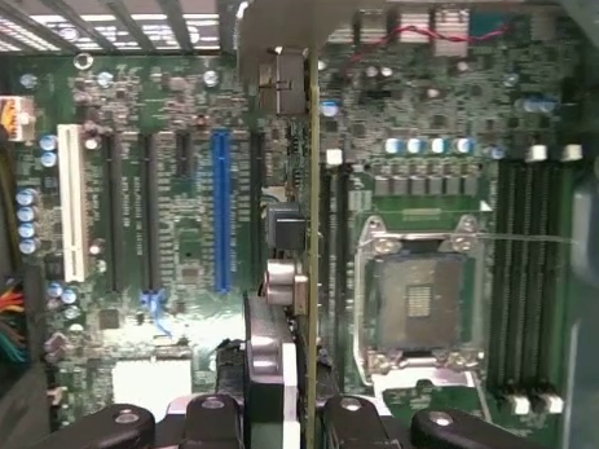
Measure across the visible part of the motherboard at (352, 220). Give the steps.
Real size ≈ 31.3 cm
Opposite edges: (20, 206), (564, 230)
Size in the image = √((564 - 20)² + (230 - 206)²) = 545 px
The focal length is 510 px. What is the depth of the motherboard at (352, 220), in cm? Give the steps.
Depth = focal length · real size / size in the image = 510 · 31.3 / 545 = 29.3 cm
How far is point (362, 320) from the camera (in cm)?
30.0
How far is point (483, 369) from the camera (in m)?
0.30
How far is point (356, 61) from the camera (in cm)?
28.1
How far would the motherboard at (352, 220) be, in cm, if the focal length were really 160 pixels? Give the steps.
Depth = focal length · real size / size in the image = 160 · 31.3 / 545 = 9.2 cm
